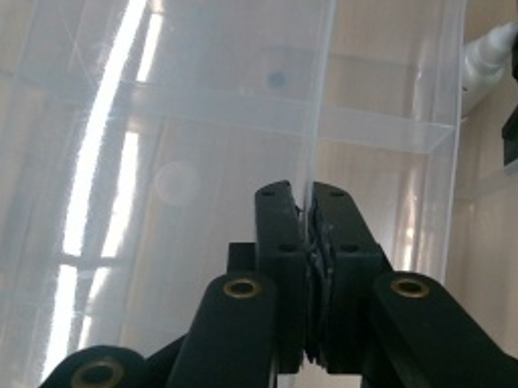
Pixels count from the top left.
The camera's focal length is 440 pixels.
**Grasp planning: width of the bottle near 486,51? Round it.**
2 centimetres

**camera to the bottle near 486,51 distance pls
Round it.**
24 centimetres

